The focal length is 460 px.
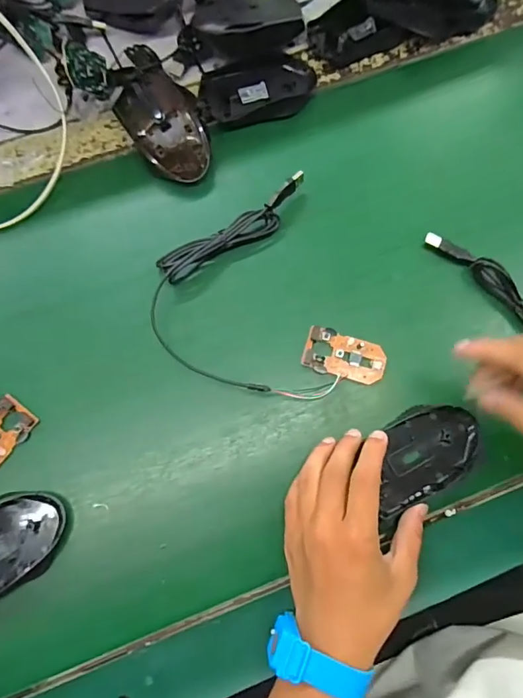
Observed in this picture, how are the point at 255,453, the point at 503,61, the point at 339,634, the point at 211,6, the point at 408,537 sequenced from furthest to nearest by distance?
the point at 503,61 > the point at 211,6 > the point at 255,453 > the point at 408,537 > the point at 339,634

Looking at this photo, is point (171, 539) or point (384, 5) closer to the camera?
point (171, 539)

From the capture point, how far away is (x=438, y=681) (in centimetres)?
40.1

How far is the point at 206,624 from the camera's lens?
347 mm

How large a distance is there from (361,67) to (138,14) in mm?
224

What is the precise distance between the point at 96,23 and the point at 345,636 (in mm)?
584

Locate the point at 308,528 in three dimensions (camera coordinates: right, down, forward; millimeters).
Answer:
(33, 124, 319)

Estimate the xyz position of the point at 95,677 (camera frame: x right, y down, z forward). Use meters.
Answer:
(-0.119, 0.236, 0.332)

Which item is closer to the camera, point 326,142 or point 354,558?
point 354,558

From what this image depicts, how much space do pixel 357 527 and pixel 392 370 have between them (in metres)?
0.19

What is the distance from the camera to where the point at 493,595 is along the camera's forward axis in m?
0.49

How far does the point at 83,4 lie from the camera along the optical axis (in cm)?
46.8

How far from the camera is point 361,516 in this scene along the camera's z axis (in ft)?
1.00

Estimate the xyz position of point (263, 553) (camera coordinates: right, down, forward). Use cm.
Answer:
(0.1, 17.5, 39.4)

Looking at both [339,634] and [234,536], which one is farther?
[234,536]

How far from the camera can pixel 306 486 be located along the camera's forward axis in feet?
1.11

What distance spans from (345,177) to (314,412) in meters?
0.34

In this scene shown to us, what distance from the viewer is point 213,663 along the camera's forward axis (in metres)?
0.34

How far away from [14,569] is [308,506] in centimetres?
22.8

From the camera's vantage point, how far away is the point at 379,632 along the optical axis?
0.999 feet

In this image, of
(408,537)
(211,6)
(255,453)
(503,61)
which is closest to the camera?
(408,537)

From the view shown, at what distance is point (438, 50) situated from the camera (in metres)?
0.48

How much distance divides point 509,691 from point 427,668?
2.73 inches
